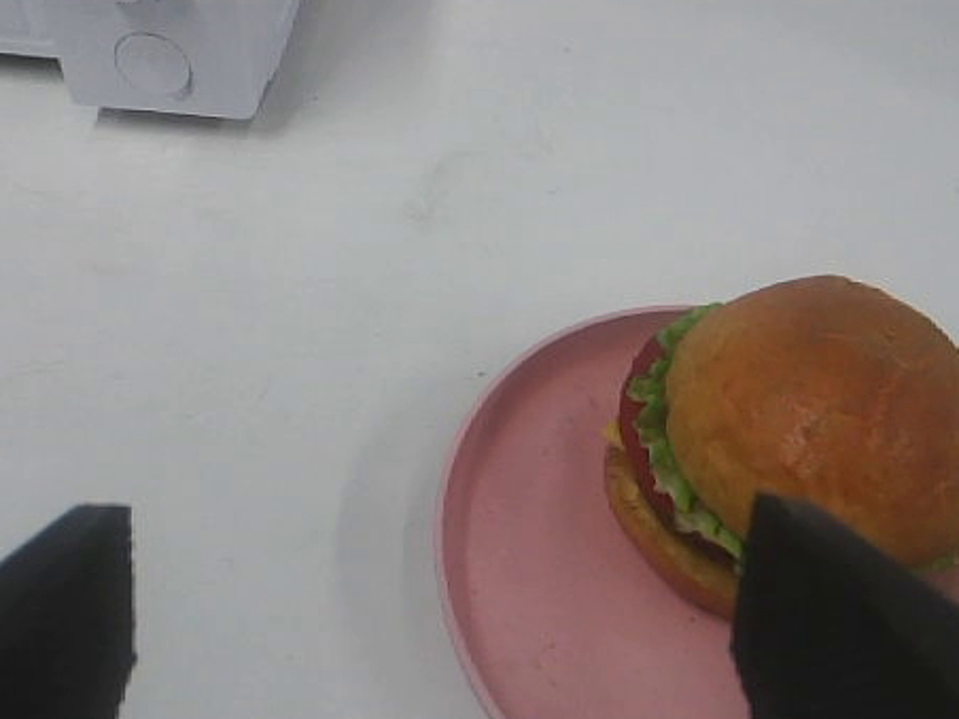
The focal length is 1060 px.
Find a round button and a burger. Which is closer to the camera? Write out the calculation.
Round button: pixel (151, 62), depth ≈ 49.9 cm
Burger: pixel (815, 391), depth ≈ 30.6 cm
Compare the depths: 30.6 < 49.9
Answer: burger
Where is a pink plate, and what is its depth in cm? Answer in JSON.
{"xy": [603, 677], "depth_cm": 35.4}
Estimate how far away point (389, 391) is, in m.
0.436
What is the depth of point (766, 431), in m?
0.309
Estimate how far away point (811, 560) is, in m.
0.101
